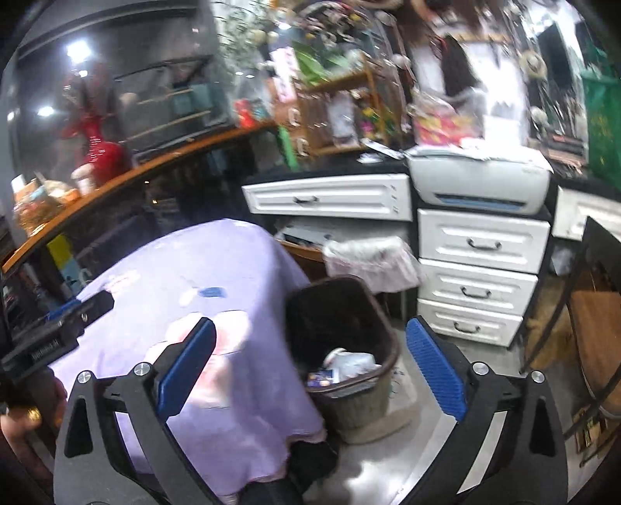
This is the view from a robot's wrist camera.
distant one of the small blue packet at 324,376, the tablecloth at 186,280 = small blue packet
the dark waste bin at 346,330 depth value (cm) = 66.2
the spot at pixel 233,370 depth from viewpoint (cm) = 23.3
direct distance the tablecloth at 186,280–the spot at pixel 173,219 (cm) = 184.0
